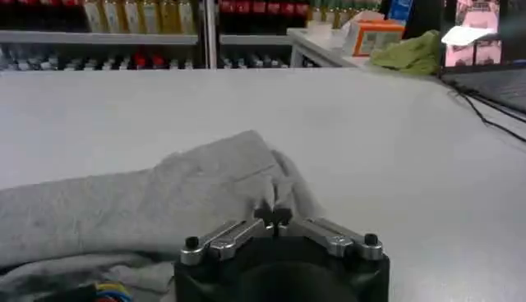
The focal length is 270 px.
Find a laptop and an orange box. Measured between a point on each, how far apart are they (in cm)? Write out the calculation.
Laptop: pixel (482, 66), depth ≈ 68.6 cm
Orange box: pixel (373, 34), depth ≈ 78.1 cm
Gap across the image ≈ 27.3 cm
Depth gap = 78.1 - 68.6 = 9.5 cm
Total distance = √(gap across the image² + depth gap²) = √(27.3² + 9.5²) = 28.9 cm
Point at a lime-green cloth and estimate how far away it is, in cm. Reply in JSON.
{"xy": [412, 56], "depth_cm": 68.1}
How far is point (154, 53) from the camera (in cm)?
133.8
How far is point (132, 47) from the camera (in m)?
1.34
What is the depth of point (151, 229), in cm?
20.7
